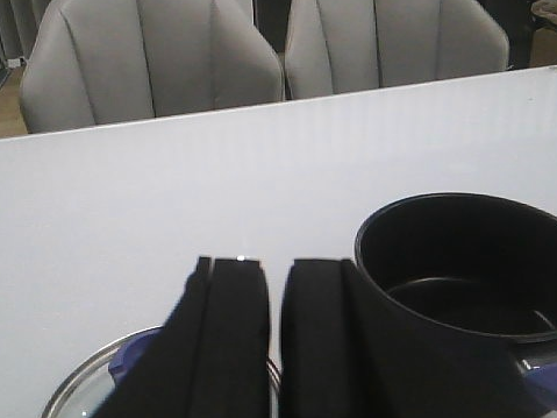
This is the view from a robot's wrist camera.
depth to the surface at (172, 390)	7.7cm.
nearer the camera, the surface at (51, 151) or the surface at (480, 218)	The surface at (480, 218).
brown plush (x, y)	Not in frame.
pot pixel	(485, 273)
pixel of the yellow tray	Not in this picture.
